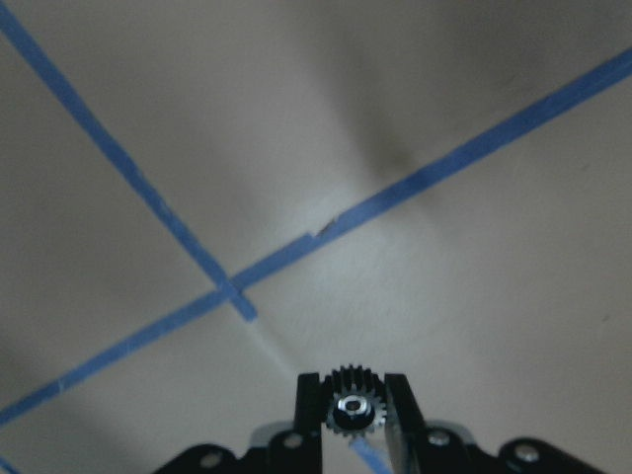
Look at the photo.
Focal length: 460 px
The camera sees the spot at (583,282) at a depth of 22 cm.
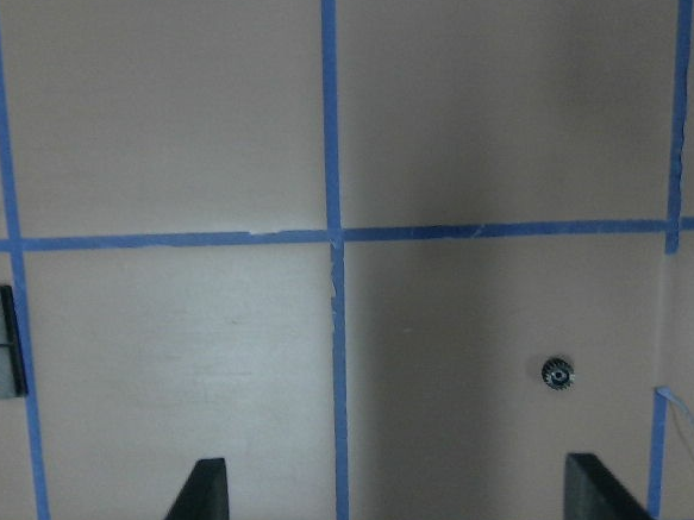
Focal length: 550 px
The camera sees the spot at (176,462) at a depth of 43 cm.
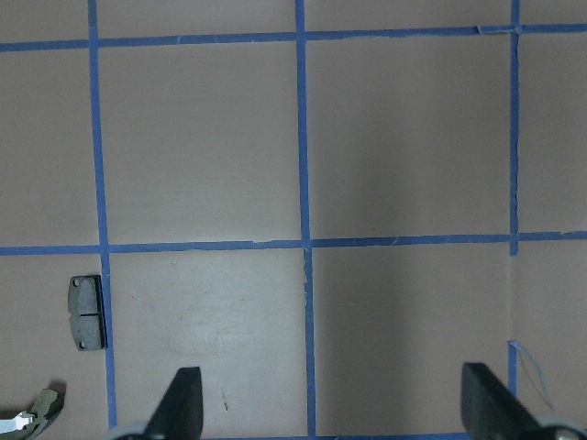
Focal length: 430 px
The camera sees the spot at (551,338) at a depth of 51 cm.
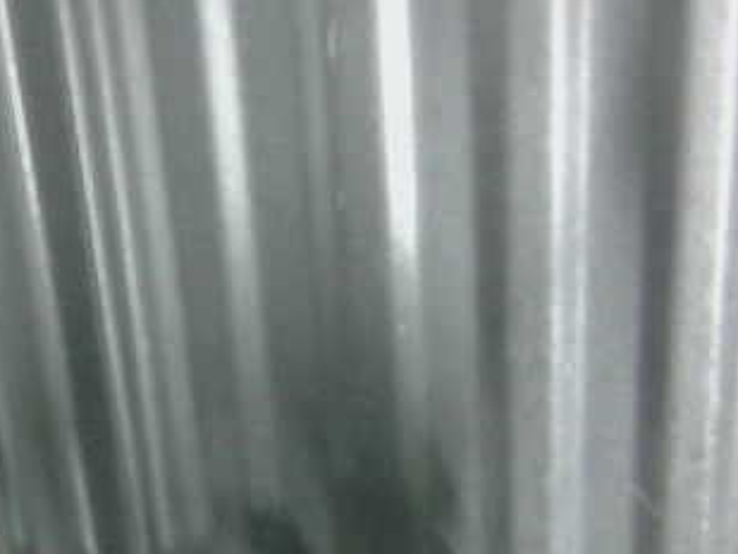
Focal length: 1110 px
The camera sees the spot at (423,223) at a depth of 14 cm.
